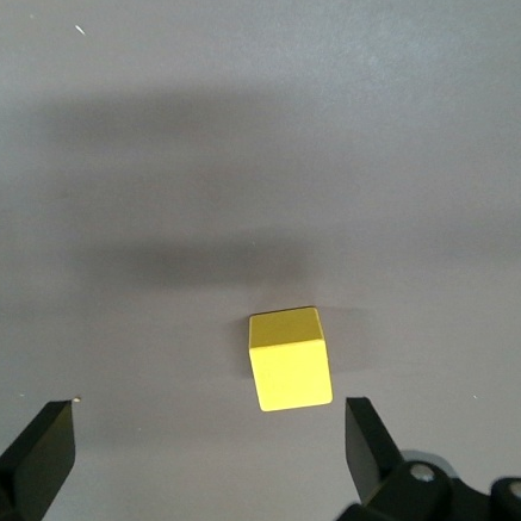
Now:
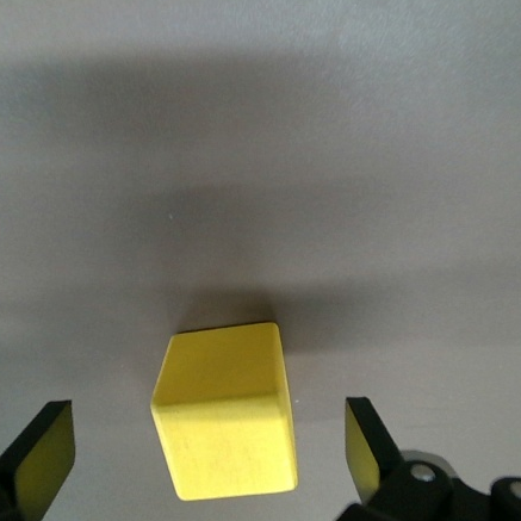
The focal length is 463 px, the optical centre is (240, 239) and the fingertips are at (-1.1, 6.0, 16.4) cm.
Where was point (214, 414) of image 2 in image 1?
[283, 351]
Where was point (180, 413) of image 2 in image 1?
[264, 351]
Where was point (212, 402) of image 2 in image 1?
[281, 344]
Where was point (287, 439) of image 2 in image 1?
[326, 367]
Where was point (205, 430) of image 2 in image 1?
[279, 363]
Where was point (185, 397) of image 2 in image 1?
[265, 343]
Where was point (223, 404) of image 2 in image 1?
[288, 345]
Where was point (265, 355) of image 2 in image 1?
[311, 322]
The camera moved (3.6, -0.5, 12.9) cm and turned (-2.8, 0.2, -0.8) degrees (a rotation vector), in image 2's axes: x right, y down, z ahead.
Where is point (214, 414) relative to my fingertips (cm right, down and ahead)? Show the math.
Match in image 1: (283, 351)
Lens distortion: small
Without the rotation = (283, 351) rotated by (2.8, -0.2, 0.8) degrees = (280, 328)
Disparity in y = 328 − 414 = -86 px
Pixels from centre = 328 − 239 = 89 px
Depth = (focal length × move down − pixels from centre × move ahead) / disparity = (463 × (-0.5) − 89 × 12.9) / (-86) = (-231.5 − 1148.1) / (-86) = -1379.6 / (-86) = 16.0 cm
Right of the camera = (x − centre x) × depth / focal length = (214 − 240) × 16.0 / 463 = -0.9 cm
Down from the camera = (y − centre y) × depth / focal length = (414 − 239) × 16.0 / 463 = 6.0 cm
From the fingertips = (right, down, depth) − fingertips = (-0.9, 6.0, 16.0) − (-1.1, 6.0, 16.4) = (0.2, 0.0, -0.4) cm
Between the fingers? yes
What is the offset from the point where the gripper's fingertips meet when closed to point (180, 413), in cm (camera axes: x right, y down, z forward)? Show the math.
Match in image 1: (264, 351)
Lens distortion: small
Without the rotation = (264, 351) rotated by (2.8, -0.2, 0.8) degrees = (261, 328)
Disparity in y = 328 − 413 = -85 px
Pixels from centre = 328 − 239 = 89 px
Depth = (focal length × move down − pixels from centre × move ahead) / disparity = (463 × (-0.5) − 89 × 12.9) / (-85) = (-231.5 − 1148.1) / (-85) = -1379.6 / (-85) = 16.2 cm
Right of the camera = (x − centre x) × depth / focal length = (180 − 240) × 16.2 / 463 = -2.1 cm
Down from the camera = (y − centre y) × depth / focal length = (413 − 239) × 16.2 / 463 = 6.1 cm
From the fingertips = (right, down, depth) − fingertips = (-2.1, 6.1, 16.2) − (-1.1, 6.0, 16.4) = (-1.0, 0.1, -0.2) cm
Between the fingers? yes
